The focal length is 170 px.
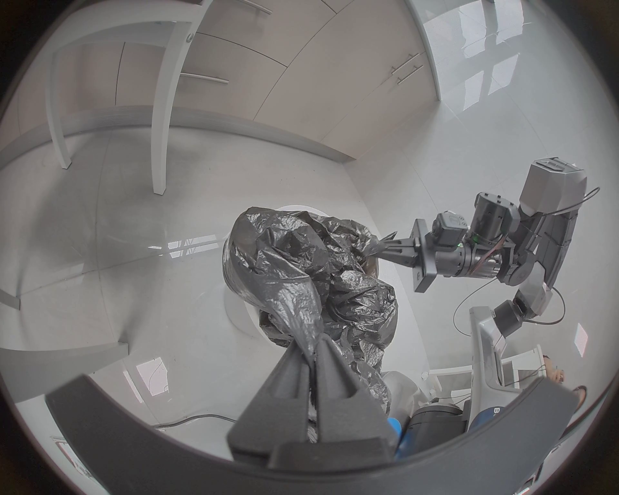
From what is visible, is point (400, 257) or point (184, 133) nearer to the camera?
point (400, 257)

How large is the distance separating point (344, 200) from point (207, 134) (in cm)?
74.6

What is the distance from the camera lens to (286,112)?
1.698ft

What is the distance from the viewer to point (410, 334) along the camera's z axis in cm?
87.1

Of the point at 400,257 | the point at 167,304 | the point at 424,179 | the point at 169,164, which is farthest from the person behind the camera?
the point at 424,179

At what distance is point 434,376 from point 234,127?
1807 millimetres

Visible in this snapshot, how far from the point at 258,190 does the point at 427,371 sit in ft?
5.108

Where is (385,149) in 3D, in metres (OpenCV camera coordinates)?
(0.478, -0.634, 0.912)

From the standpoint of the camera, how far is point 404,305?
91.2 cm

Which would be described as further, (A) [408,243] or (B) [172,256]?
(B) [172,256]

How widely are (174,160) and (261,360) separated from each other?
0.595 meters

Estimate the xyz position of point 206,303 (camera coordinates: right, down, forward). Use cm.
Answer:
(-22.7, 12.0, 32.2)

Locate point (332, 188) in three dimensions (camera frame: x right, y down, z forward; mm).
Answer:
(126, -335, 894)

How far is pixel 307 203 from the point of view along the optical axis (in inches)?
27.25

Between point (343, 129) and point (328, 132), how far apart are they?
0.276 ft

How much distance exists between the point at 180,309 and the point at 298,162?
76.9cm

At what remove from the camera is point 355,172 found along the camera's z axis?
42.79 inches

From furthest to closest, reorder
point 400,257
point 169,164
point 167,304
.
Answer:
point 169,164, point 167,304, point 400,257

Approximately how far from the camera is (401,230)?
97.7 cm

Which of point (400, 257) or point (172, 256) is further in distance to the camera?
point (172, 256)

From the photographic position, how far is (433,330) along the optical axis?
35.87 inches

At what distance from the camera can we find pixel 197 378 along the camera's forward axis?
0.787ft

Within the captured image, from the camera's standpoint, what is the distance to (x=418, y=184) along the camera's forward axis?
84.3 cm
